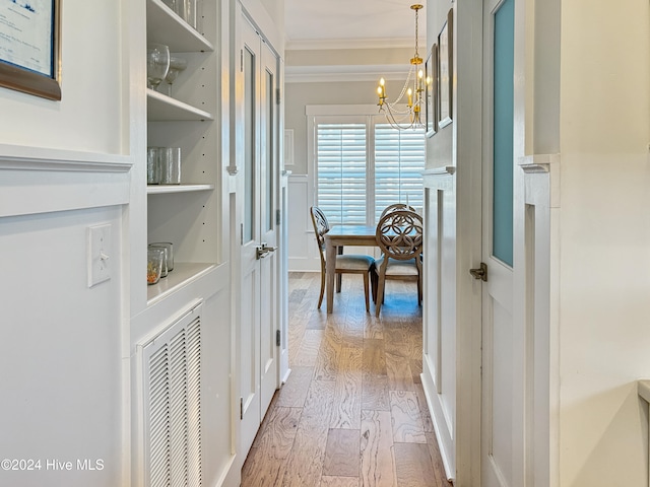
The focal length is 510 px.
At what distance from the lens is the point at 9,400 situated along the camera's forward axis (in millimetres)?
750

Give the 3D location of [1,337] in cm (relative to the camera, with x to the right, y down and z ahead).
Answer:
(-46, 13, 73)

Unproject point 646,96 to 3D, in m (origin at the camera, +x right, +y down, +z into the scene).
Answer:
(0.62, -0.28, 0.99)

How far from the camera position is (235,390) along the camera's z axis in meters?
2.01

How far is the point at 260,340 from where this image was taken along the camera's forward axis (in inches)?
102

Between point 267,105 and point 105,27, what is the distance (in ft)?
5.88

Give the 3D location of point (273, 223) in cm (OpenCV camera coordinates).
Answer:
(-29, -11, 294)

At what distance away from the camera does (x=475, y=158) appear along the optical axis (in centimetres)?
191

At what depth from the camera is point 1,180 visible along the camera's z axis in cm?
70

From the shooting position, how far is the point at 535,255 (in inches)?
44.2

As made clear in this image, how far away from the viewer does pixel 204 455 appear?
1.66 metres

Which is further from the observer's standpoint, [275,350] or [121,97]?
[275,350]

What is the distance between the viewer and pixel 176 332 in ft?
4.61

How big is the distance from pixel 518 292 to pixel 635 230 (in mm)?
317

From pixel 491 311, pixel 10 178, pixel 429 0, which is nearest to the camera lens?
pixel 10 178

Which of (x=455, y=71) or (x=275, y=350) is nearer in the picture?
(x=455, y=71)

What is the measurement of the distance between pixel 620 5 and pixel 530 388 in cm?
84

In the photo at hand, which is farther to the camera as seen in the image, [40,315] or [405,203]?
[405,203]

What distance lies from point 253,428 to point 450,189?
143 cm

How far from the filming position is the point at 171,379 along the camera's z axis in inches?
54.2

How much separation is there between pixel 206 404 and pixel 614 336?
48.3 inches

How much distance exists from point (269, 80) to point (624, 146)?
7.10ft

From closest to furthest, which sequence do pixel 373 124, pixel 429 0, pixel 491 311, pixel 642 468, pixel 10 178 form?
pixel 10 178 → pixel 642 468 → pixel 491 311 → pixel 429 0 → pixel 373 124
